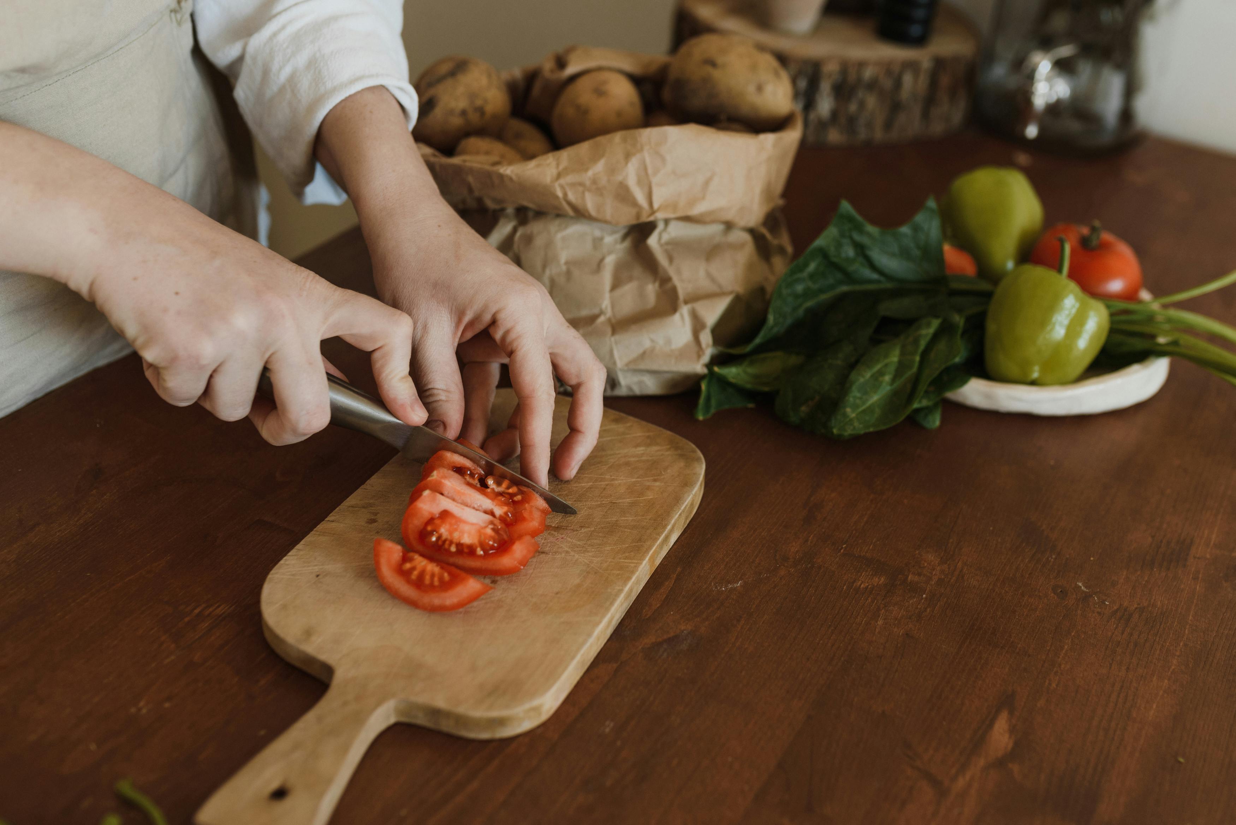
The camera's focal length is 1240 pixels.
I want to know how far the red tomato at <466, 536> is from the knife at <405, 434>.
Just about 0.081 metres.
Guess how far the green bell pepper at <1042, 325> is from the lens.
Somewhere near 0.767 metres.
Which has the lower depth value, the potato at <727, 83> or the red tomato at <466, 536>?
The red tomato, it seems.
Which has the larger distance to the camera, the brown paper bag at <635, 225> or pixel <177, 611>?
Looks like the brown paper bag at <635, 225>.
Check whether the distance from the camera to the knife exceeds 0.3 metres.
Yes
Compare the depth of pixel <188, 461> and pixel <910, 87>. Which is farther?
Pixel <910, 87> lies farther out.
Tell me which of pixel <872, 626> and the white ceramic plate at <1068, 393> sits nearer to the lens.
Pixel <872, 626> is the nearer one.
Estimate, in the real 3D scene, the distance from the green bell pepper at <1042, 325> to the brown paper bag at <635, 225>.
Around 0.262 metres.
